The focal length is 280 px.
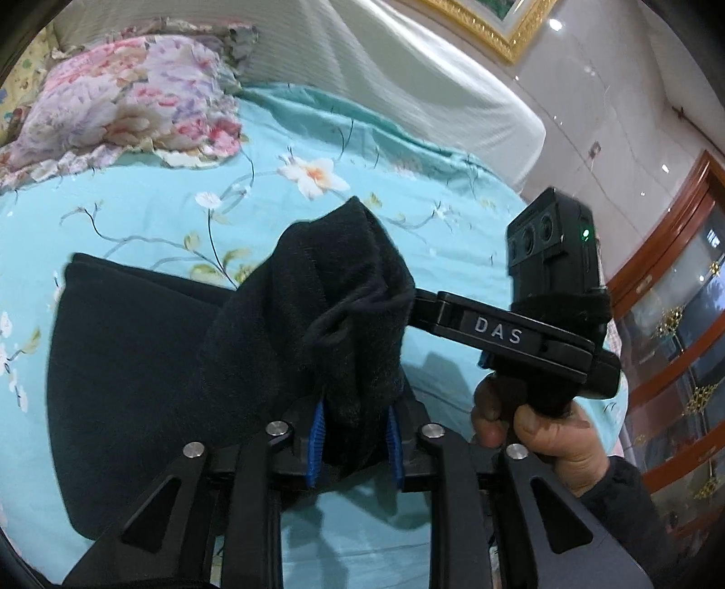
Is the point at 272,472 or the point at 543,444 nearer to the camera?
the point at 272,472

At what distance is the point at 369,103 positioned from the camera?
455 millimetres

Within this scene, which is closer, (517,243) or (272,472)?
(272,472)

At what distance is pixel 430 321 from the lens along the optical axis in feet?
0.356

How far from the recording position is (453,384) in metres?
0.239

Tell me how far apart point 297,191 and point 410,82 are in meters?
0.390

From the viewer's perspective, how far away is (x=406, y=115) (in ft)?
1.639

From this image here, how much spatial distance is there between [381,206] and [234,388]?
0.339 metres

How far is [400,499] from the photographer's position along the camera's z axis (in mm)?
164

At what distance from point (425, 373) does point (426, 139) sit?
1.808ft

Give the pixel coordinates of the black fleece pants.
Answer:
[150, 376]

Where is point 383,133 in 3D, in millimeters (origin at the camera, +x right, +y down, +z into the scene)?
(52, -326, 457)

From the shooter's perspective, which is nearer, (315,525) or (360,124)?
(315,525)

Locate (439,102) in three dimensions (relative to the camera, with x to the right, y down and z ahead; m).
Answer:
(0.191, -0.467, 0.499)

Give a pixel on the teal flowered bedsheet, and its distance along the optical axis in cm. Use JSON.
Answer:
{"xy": [150, 213], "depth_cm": 21.7}

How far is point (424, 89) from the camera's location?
46.6 cm

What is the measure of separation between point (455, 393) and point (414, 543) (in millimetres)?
136

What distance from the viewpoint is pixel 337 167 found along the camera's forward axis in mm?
409

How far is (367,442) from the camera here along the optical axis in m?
0.105
